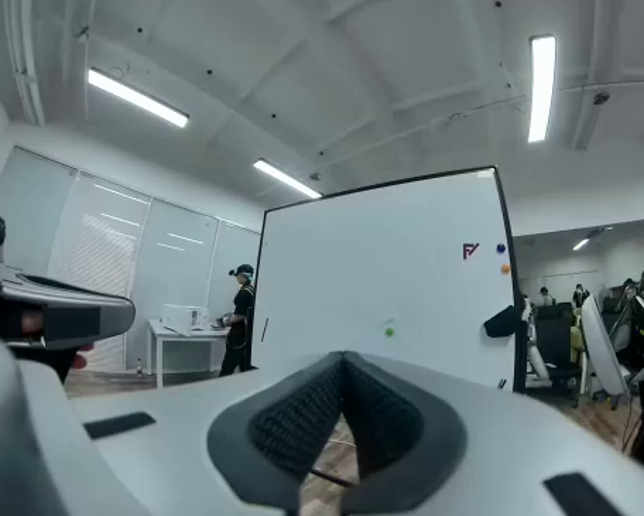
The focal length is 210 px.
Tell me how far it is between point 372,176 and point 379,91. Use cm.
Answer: ~210cm
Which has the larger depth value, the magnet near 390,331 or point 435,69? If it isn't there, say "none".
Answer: point 435,69
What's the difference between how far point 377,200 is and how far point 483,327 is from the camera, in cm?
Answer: ~33cm
